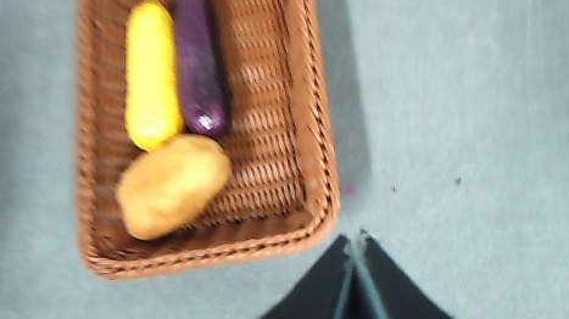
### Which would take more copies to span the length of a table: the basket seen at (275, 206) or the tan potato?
the tan potato

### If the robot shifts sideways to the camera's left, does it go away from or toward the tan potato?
toward

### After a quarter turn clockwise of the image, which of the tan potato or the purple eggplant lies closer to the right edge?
the purple eggplant

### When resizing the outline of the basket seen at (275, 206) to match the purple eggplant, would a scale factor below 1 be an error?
no

